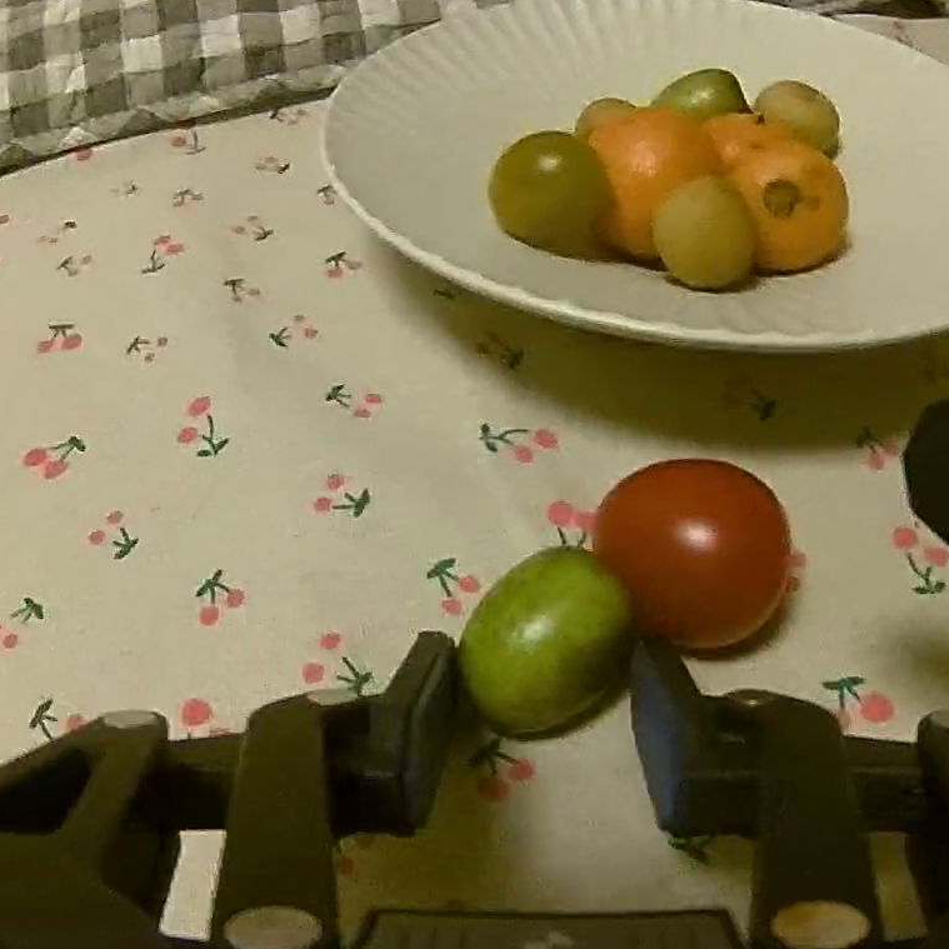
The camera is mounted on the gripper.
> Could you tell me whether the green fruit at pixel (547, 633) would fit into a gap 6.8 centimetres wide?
yes
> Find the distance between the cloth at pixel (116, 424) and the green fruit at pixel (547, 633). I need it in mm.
129 millimetres
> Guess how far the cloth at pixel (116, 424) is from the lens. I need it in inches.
8.3 inches
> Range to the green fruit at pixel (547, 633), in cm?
14.4 centimetres
